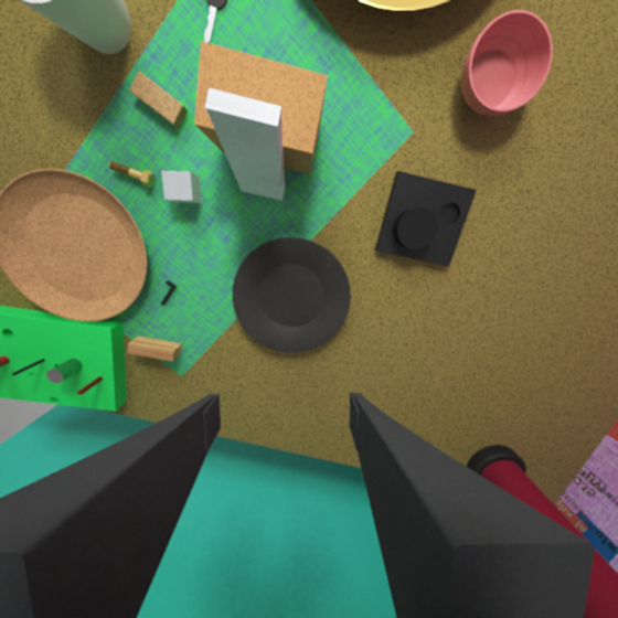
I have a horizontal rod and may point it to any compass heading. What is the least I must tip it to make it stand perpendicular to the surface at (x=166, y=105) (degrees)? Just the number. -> 90
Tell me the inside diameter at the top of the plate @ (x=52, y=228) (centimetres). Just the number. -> 17.8
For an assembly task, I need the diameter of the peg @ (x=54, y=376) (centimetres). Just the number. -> 2.0
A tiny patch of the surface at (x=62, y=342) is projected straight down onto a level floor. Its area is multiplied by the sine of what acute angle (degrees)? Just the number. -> 90
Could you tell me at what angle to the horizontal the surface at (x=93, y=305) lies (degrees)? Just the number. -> 21
